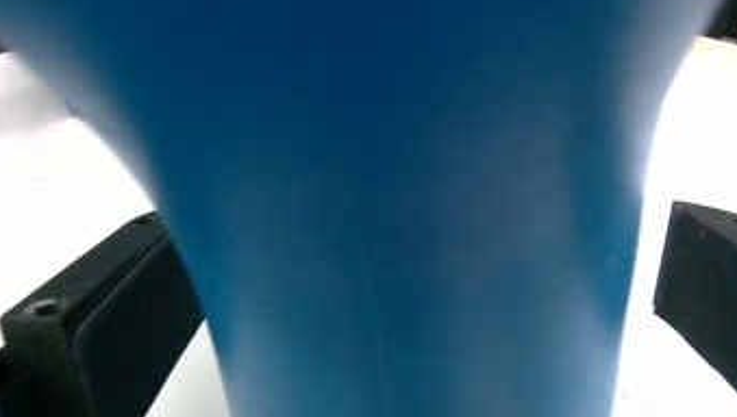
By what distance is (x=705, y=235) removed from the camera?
79 mm

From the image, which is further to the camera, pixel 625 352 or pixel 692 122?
pixel 692 122

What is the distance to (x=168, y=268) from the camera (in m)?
0.080

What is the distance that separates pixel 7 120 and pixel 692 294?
1.349 feet

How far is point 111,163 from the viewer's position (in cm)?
27.5

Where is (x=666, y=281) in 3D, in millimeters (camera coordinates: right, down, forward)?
(58, 14, 90)

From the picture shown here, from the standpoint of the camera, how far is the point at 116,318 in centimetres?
6.7

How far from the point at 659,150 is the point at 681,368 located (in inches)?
5.01

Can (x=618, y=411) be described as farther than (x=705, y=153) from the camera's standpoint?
No

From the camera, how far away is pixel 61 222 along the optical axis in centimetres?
23.6

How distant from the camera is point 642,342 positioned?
0.149m

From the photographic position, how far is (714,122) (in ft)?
0.797

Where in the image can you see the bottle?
(394, 148)

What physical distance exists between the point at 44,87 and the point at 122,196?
20.7 cm

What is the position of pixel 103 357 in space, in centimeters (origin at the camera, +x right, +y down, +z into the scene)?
(-3.5, 2.0, 6.4)

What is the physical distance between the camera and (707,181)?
20.7 centimetres

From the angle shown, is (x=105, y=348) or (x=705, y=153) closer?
(x=105, y=348)

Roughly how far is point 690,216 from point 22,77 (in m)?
0.493
